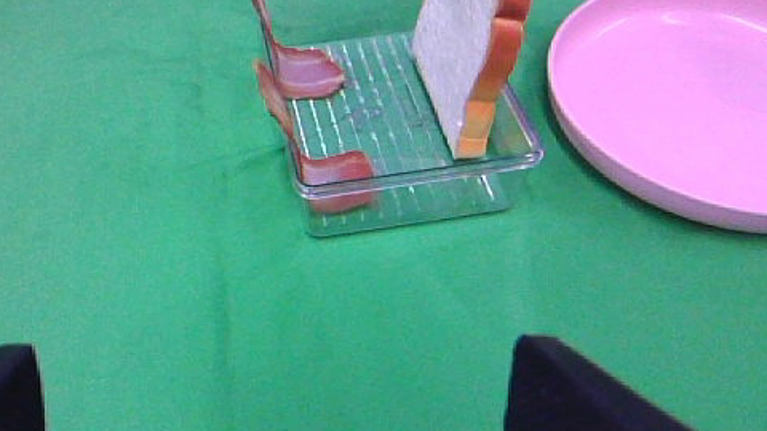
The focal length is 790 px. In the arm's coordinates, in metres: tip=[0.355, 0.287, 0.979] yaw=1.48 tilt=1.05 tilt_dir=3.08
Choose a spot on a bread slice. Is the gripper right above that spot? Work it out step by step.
Bread slice: pixel (468, 35)
Going straight down, the gripper lands: below the picture
Gap right in the picture ≈ 0.101 m
Gap up in the picture ≈ 0.276 m
Picture right, in the arm's axes = (cos(yaw), sin(yaw)) = (cos(1.48), sin(1.48)) = (0.091, 0.996)
Picture up, in the arm's axes = (-sin(yaw), cos(yaw)) = (-0.996, 0.091)
Move = gap right × picture right + gap up × picture up = 0.101 × (0.091, 0.996) + 0.276 × (-0.996, 0.091) = (-0.266, 0.126) m
Target = tip + move = (0.355, 0.287) + (-0.266, 0.126) = (0.089, 0.413) m
Distance to move = √((-0.266)² + 0.126²) = 0.294 m
Lined up (within 0.02 m)? 0.294 ≥ 0.02, so no
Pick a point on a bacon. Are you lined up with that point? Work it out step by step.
Bacon: pixel (309, 72)
Going straight down, the gripper lands: below the picture
Gap right in the picture ≈ 0.019 m
Gap up in the picture ≈ 0.343 m
Picture right, in the arm's axes = (cos(yaw), sin(yaw)) = (cos(1.48), sin(1.48)) = (0.091, 0.996)
Picture up, in the arm's axes = (-sin(yaw), cos(yaw)) = (-0.996, 0.091)
Move = gap right × picture right + gap up × picture up = 0.019 × (0.091, 0.996) + 0.343 × (-0.996, 0.091) = (-0.340, 0.050) m
Target = tip + move = (0.355, 0.287) + (-0.340, 0.050) = (0.015, 0.337) m
Distance to move = √((-0.340)² + 0.050²) = 0.344 m
Lined up (within 0.02 m)? 0.344 ≥ 0.02, so no
